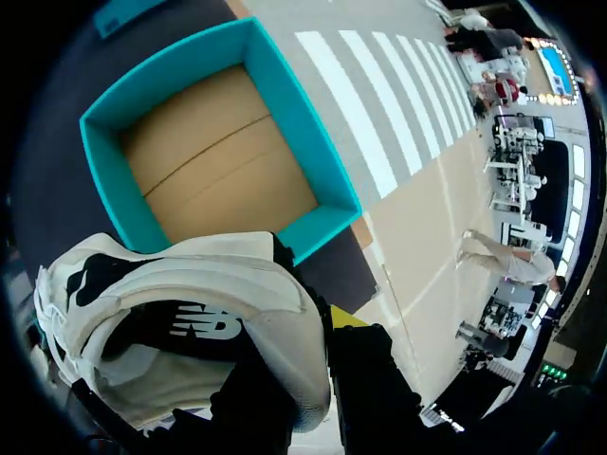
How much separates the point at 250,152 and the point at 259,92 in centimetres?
12.7

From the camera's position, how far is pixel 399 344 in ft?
6.83

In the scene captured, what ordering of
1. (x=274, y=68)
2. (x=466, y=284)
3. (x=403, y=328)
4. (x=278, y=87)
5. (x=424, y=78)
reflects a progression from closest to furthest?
(x=274, y=68) → (x=278, y=87) → (x=424, y=78) → (x=403, y=328) → (x=466, y=284)

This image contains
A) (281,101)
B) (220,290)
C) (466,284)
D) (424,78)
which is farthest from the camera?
(466,284)

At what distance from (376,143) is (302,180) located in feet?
2.23

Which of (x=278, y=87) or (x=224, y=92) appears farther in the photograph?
(x=224, y=92)

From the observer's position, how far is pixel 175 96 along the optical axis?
238 mm

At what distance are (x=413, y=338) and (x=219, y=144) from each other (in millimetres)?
2914

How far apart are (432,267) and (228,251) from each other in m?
2.39

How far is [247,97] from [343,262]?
0.42m

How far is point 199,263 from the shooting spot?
79 mm

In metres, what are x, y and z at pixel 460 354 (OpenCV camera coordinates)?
(4.265, 3.583, 3.941)

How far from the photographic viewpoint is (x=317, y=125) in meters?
0.24

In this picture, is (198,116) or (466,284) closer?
(198,116)

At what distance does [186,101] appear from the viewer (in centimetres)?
25.1

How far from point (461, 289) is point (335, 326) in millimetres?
3703

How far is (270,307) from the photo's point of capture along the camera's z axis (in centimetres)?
7.6

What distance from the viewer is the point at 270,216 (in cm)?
37.3

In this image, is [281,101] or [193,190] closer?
[281,101]

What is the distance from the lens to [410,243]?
1736 millimetres

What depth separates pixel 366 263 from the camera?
0.51m

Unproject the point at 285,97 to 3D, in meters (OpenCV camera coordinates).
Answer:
(-0.046, -0.206, 0.249)

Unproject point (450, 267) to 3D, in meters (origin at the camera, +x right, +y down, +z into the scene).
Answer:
(1.819, 0.471, 2.259)
